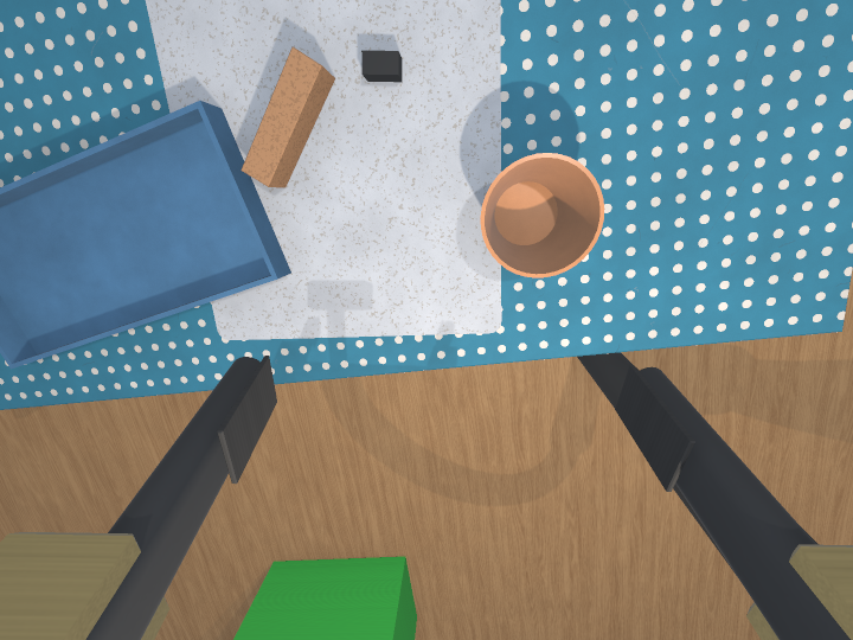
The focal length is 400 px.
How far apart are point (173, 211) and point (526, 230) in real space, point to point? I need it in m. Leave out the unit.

0.338

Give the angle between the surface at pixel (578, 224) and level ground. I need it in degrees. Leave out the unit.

80

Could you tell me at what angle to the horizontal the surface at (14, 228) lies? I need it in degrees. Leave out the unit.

0

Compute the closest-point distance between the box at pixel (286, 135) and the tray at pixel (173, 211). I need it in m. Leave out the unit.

0.011

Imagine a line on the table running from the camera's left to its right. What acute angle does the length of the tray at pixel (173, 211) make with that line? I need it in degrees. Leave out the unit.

18

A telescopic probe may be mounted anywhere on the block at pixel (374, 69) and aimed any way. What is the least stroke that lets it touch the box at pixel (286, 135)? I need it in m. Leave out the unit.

0.028

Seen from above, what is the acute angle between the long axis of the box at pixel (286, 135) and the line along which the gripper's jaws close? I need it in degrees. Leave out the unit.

61

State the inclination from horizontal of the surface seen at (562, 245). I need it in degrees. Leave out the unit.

80

